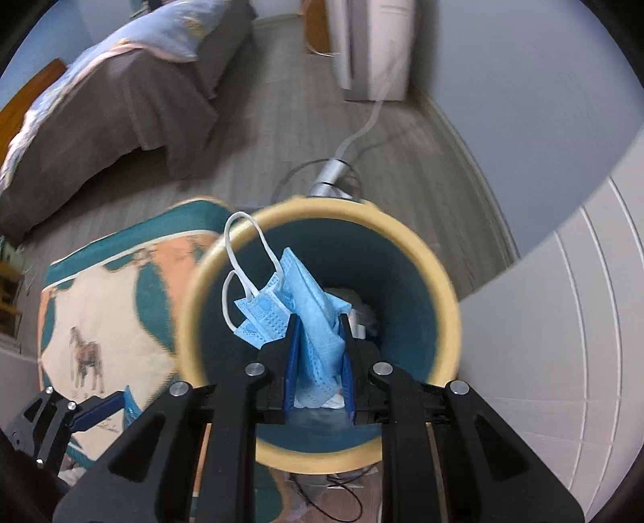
Query: Tell me how far into the scene the crumpled blue face mask at pixel (309, 317) sits, measured from the camera. Roughly is fine. Tell me briefly.
Result: 11 cm.
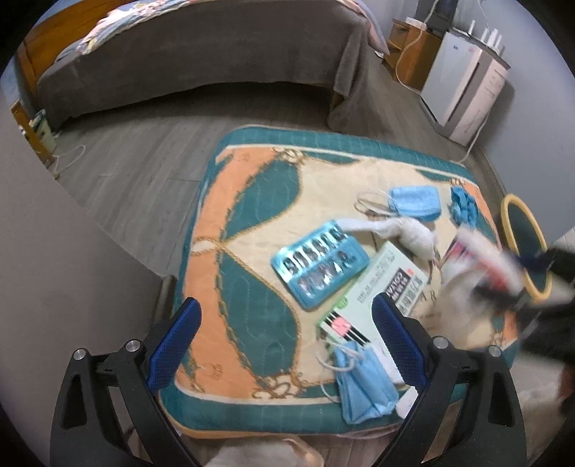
Query: Tell me how far into the scene the quilted cushion at pixel (251, 201) sits, measured from the camera. Roughly is fine. Tell me briefly.
Result: 27 cm.
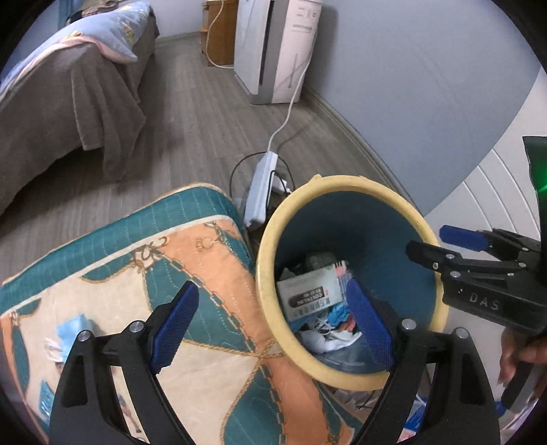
Query: Tell me how far into the scene pixel (132, 200) sits, measured from the camera. Roughly is fine. Tell me briefly.
Result: 50 cm.
